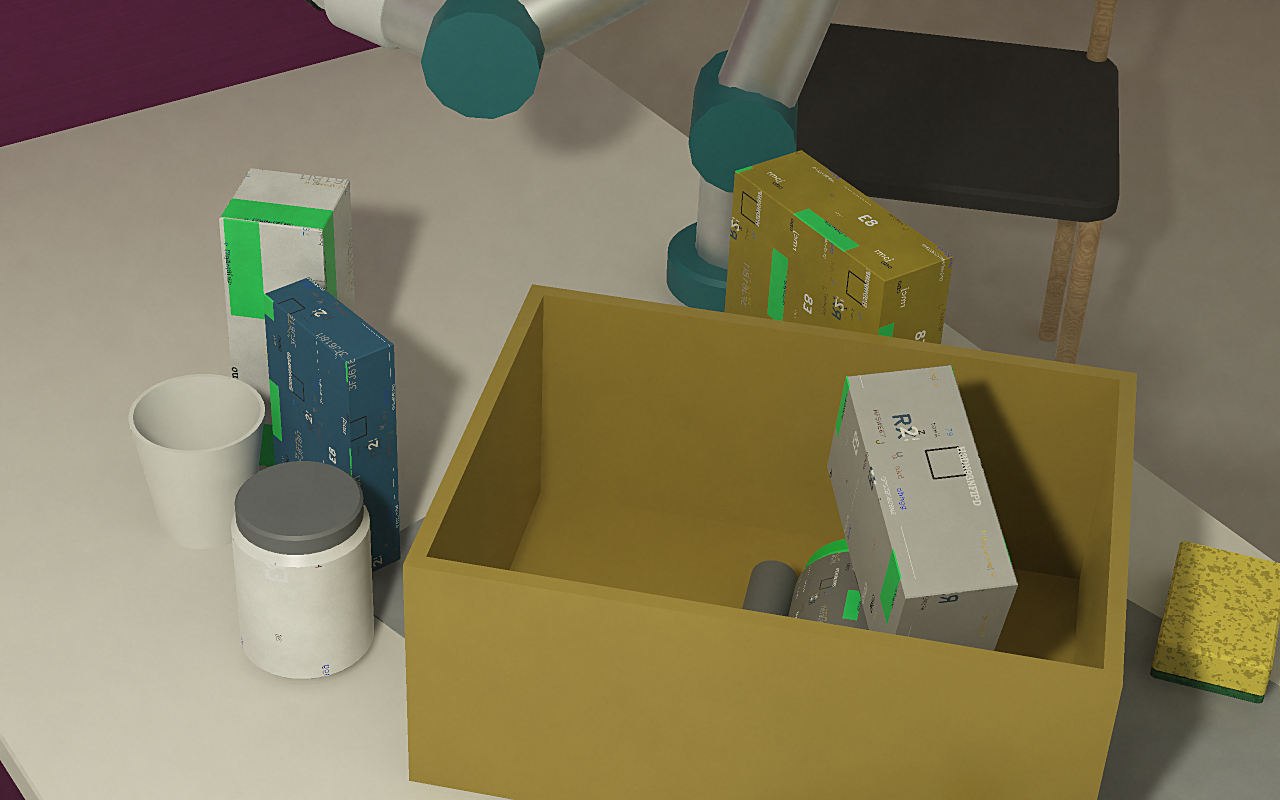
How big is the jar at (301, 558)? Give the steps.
Actual size ≈ 13.7 cm
Edge pixels: (297, 461), (308, 678)
Size in the image = sqrt((308 - 297)^2 + (678 - 461)^2) = 217 px
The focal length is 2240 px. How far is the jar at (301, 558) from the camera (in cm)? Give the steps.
Depth = focal length * actual size / size in the image = 2240 * 13.7 / 217 = 141.4 cm
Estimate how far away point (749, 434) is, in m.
1.514
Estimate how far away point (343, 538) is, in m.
1.370
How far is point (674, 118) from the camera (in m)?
3.809
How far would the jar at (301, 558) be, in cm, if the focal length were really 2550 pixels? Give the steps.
Depth = focal length * actual size / size in the image = 2550 * 13.7 / 217 = 161.0 cm
